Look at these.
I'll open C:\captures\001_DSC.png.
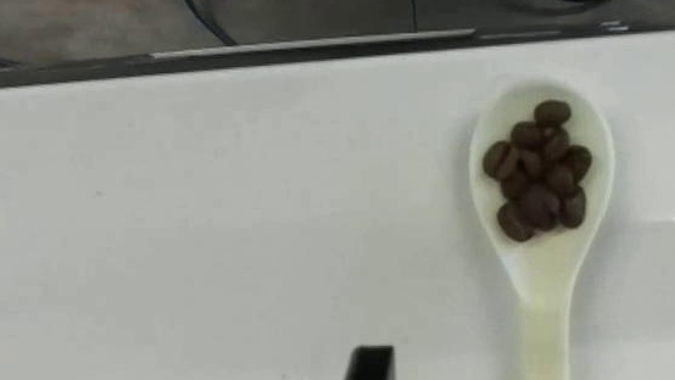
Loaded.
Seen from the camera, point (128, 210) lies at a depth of 244 mm.
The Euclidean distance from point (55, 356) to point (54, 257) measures 27 mm.
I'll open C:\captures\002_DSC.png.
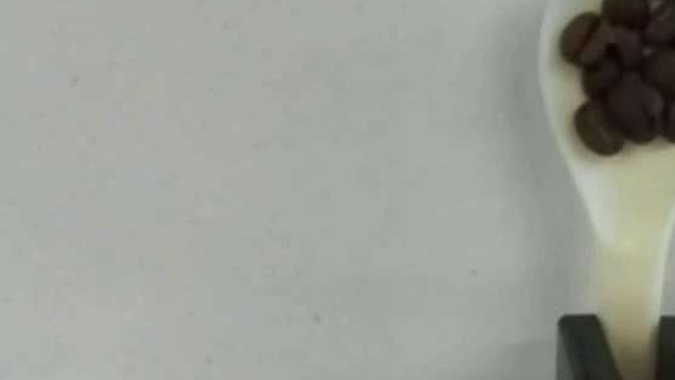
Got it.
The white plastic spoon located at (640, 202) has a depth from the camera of 165 mm.
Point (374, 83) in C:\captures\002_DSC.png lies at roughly 179 mm from the camera.
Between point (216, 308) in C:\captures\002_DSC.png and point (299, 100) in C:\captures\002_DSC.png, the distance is 48 mm.
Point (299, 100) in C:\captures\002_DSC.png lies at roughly 183 mm from the camera.
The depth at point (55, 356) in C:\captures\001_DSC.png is 252 mm.
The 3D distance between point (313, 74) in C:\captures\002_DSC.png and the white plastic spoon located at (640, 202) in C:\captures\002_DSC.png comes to 69 mm.
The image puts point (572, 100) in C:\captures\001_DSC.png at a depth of 218 mm.
